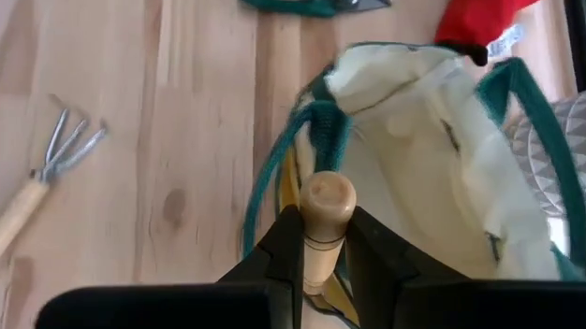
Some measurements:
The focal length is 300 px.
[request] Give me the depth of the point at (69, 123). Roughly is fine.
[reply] The depth is 25 centimetres.
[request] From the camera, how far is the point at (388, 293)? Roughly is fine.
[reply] Roughly 6 centimetres from the viewpoint.
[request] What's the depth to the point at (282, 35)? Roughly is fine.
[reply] Close to 31 centimetres.
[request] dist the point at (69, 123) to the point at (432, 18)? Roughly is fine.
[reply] approx 39 centimetres
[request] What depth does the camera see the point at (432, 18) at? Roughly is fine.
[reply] Maybe 35 centimetres.
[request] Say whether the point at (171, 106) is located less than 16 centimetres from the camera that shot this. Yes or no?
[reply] No
